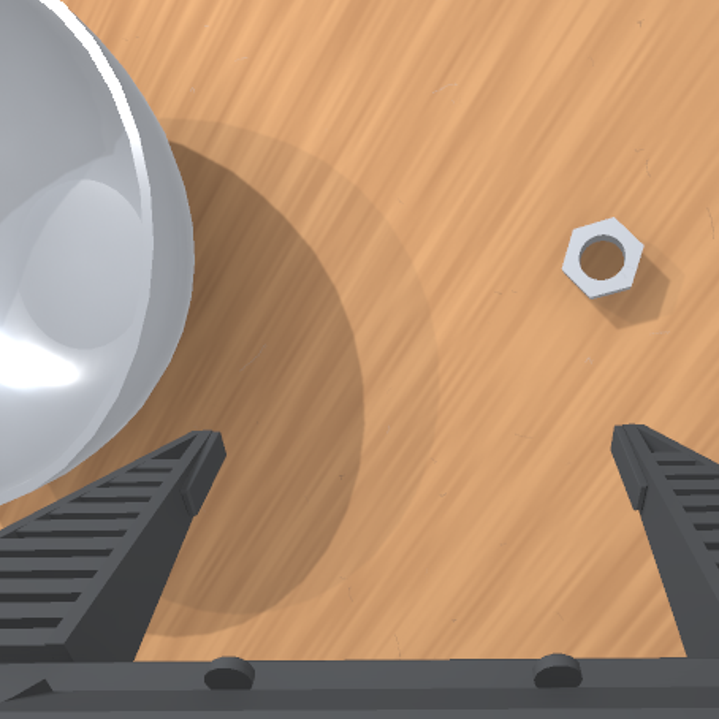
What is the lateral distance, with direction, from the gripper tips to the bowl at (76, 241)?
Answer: 12.8 cm to the left.
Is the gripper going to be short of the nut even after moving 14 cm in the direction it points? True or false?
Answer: False.
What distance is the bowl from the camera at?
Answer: 21.4 cm.
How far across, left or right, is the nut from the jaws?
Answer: 4.7 cm to the right.
